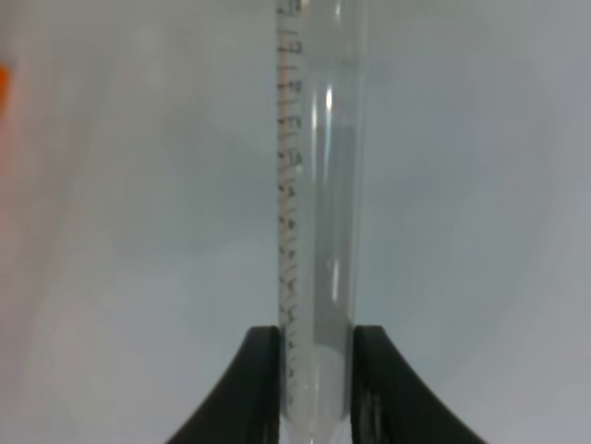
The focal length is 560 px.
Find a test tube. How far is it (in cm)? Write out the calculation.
Position in the image: (320, 32)
Endpoints: (280, 222), (356, 222)
Apparent span = 356 - 280 = 76 px
Physical span ≈ 3.8 cm
Distance = focal length * physical span / apparent span = 560 * 3.8 / 76 = 28.0 cm
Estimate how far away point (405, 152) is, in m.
0.279
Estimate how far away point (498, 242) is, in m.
0.277
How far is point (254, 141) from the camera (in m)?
0.278
